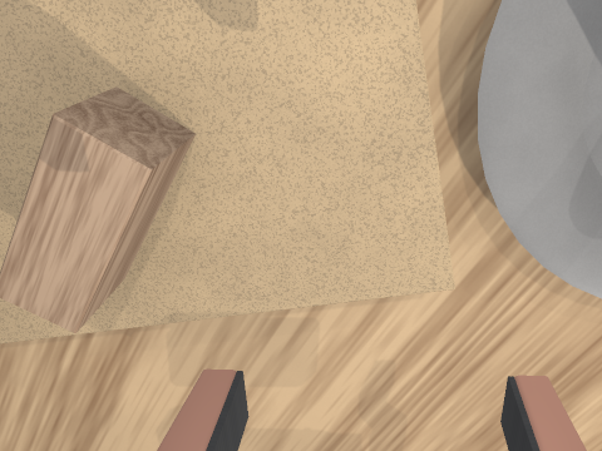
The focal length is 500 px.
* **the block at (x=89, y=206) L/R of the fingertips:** left
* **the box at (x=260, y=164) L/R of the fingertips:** left
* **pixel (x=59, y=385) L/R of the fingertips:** left
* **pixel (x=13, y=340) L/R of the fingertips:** left
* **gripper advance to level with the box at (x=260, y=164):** 7 cm
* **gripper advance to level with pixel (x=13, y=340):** 8 cm
